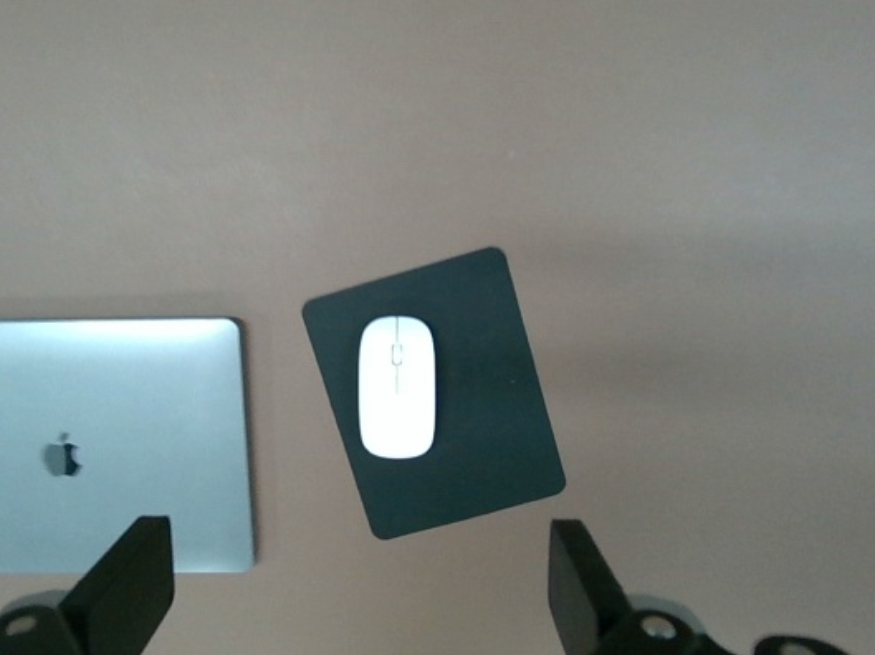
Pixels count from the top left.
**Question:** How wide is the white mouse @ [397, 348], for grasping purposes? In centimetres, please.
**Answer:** Around 5.7 cm, I'd say.

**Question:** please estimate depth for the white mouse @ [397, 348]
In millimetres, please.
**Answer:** 486 mm from the camera.

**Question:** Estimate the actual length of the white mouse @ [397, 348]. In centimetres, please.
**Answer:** Approximately 11.2 cm.

